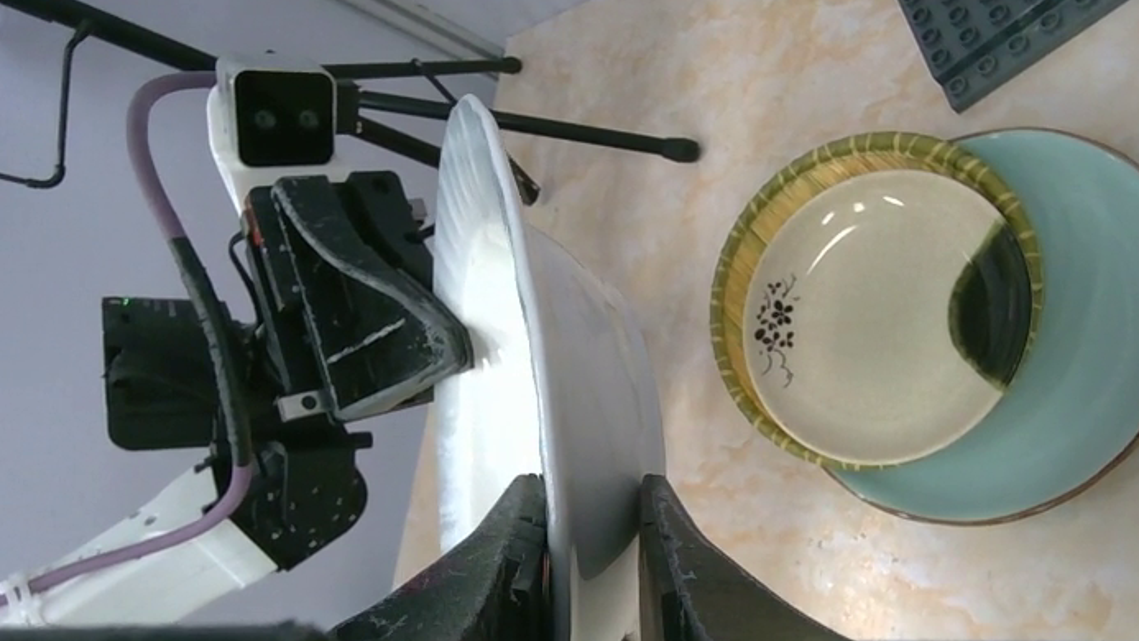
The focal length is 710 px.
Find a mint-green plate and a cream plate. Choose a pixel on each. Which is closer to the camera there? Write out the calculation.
Mint-green plate: pixel (1083, 403), depth ≈ 30.3 cm
Cream plate: pixel (889, 296), depth ≈ 37.6 cm
Comparison: 30.3 < 37.6
Answer: mint-green plate
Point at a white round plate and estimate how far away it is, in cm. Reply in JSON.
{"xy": [551, 411], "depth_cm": 11.7}
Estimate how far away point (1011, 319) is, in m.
0.323
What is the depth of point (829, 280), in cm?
39.9
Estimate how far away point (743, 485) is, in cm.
46.4
